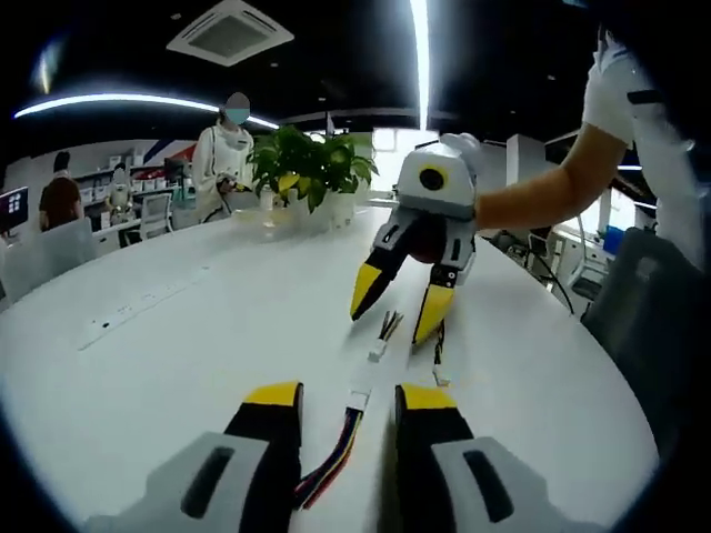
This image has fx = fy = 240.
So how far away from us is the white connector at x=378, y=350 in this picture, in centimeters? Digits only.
18.8
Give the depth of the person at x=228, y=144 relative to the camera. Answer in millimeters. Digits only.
1145
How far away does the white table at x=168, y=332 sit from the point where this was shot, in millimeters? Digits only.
177
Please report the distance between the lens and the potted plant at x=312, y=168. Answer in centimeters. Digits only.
54.2
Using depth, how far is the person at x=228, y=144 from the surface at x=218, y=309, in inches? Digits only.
54.9
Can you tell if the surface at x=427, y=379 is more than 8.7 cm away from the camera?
yes
